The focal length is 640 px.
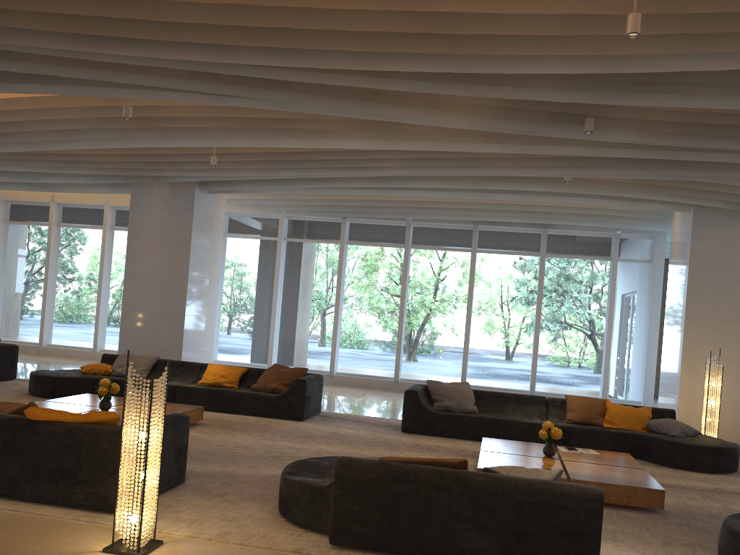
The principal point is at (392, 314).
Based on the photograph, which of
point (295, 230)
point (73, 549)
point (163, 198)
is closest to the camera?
point (73, 549)

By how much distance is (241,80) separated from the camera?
6.07 m

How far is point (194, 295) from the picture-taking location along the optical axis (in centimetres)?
1170

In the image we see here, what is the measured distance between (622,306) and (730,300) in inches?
114

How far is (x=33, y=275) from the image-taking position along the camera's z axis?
14.9 m

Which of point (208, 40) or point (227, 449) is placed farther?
point (227, 449)

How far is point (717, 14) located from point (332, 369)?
1019cm

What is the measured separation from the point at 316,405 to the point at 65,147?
5.09 m

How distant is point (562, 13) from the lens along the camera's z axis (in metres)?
4.52

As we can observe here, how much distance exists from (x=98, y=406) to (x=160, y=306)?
442 cm

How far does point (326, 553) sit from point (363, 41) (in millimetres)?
3783

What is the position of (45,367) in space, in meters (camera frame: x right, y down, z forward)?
(-6.71, 1.02, 12.40)

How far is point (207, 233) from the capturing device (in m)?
12.0

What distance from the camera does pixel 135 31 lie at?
16.9 ft

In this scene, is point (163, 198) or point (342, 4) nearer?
point (342, 4)

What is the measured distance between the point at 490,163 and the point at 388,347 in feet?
19.5

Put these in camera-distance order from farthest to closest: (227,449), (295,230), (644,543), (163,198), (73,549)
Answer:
(295,230)
(163,198)
(227,449)
(644,543)
(73,549)

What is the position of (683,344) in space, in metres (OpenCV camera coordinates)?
(4.54, 0.46, 9.98)

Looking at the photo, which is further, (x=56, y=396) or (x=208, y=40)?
(x=56, y=396)

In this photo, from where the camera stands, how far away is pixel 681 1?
439 cm

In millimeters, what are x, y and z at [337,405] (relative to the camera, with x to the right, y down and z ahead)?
(-904, 1487, 10521)

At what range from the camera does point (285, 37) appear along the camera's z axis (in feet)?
16.7

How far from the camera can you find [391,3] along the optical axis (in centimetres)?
468
